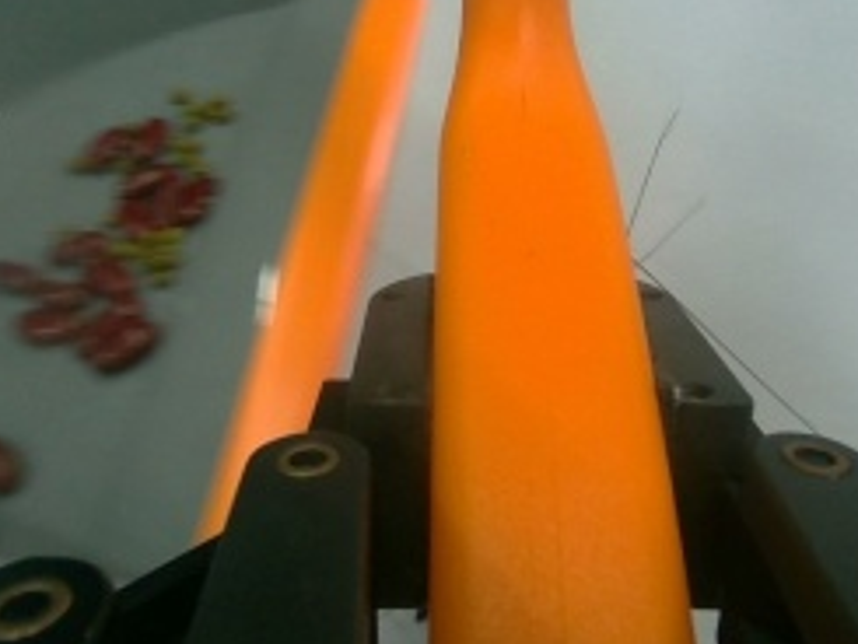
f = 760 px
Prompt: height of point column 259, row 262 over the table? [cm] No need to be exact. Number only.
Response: 0

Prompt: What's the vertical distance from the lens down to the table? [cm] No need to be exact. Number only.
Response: 14

